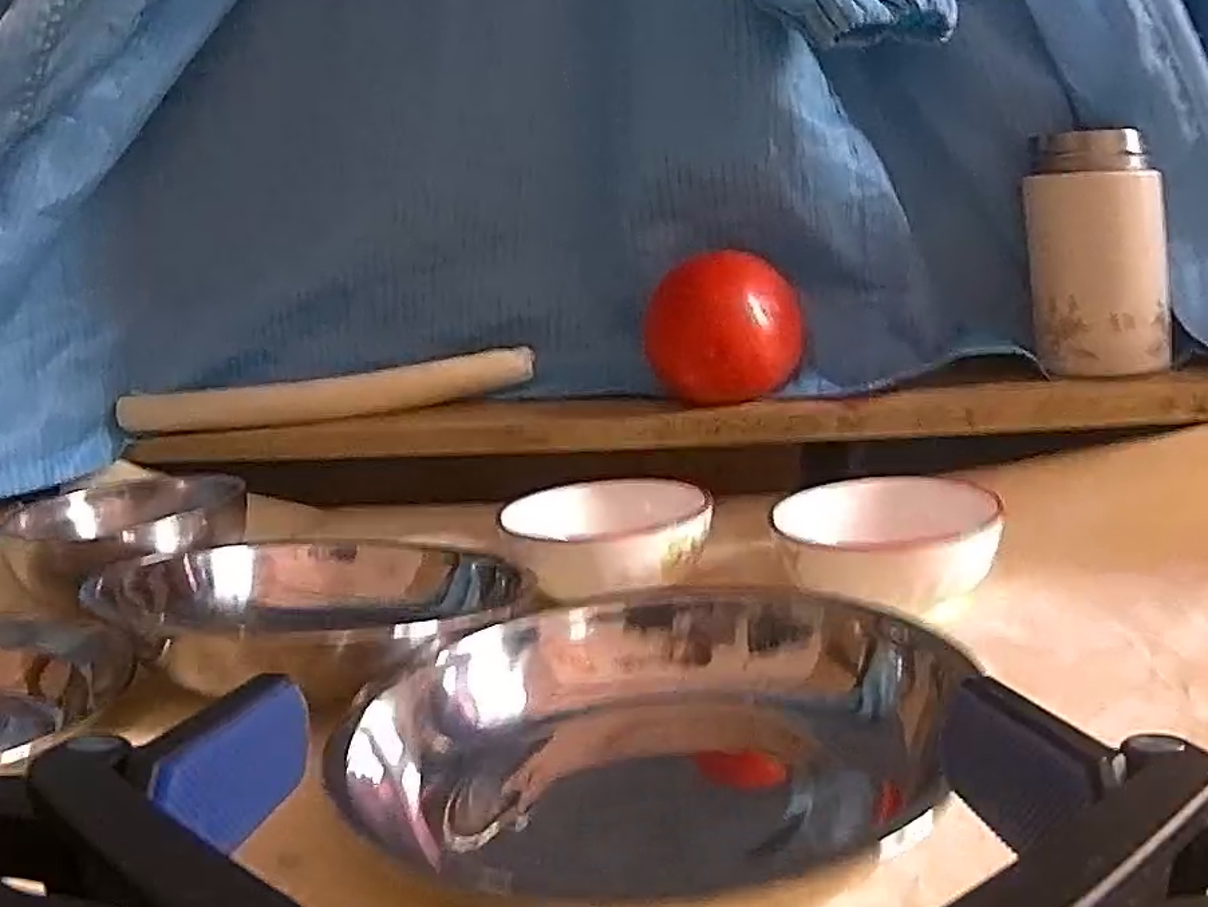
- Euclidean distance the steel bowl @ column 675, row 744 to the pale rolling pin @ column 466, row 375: 28 centimeters
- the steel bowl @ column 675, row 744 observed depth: 27 centimeters
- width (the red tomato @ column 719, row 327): 7 centimeters
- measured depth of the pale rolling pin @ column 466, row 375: 50 centimeters
